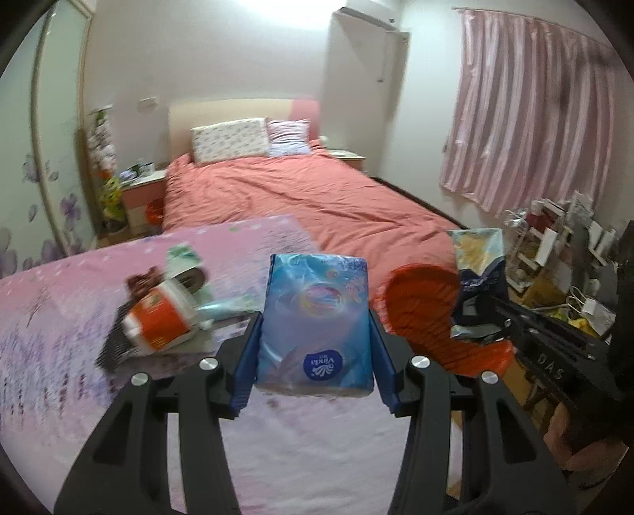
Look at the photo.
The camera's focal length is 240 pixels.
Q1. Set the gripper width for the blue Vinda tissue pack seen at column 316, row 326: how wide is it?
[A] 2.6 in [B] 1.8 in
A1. [B]

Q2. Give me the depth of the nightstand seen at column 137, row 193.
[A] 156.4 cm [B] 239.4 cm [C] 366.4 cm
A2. [A]

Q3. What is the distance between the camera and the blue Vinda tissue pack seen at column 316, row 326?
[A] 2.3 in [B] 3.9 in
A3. [B]

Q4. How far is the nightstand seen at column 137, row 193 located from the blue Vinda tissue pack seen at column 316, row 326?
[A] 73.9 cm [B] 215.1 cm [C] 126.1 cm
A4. [B]

